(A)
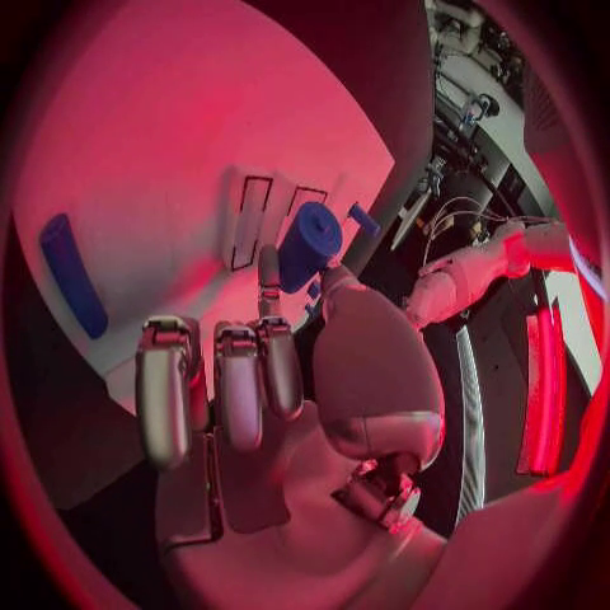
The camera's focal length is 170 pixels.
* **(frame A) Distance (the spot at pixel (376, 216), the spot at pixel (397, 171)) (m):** 0.100
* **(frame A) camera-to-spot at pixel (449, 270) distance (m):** 0.302
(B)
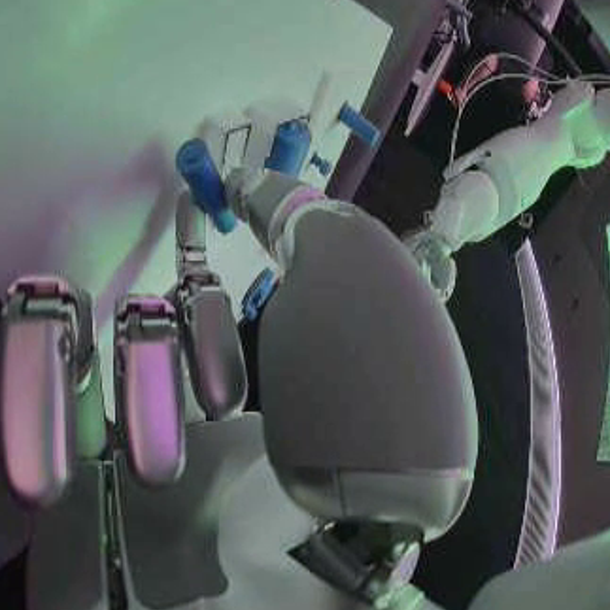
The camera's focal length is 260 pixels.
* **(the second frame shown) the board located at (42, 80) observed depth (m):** 0.032
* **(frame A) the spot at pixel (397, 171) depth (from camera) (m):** 0.275
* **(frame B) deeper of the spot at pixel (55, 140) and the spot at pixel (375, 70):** spot at pixel (375, 70)
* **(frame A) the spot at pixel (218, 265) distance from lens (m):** 0.116
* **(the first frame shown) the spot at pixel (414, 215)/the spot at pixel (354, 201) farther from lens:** spot at pixel (414, 215)
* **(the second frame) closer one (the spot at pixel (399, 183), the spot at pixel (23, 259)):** spot at pixel (23, 259)
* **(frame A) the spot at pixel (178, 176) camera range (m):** 0.060
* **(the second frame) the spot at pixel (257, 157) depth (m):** 0.136
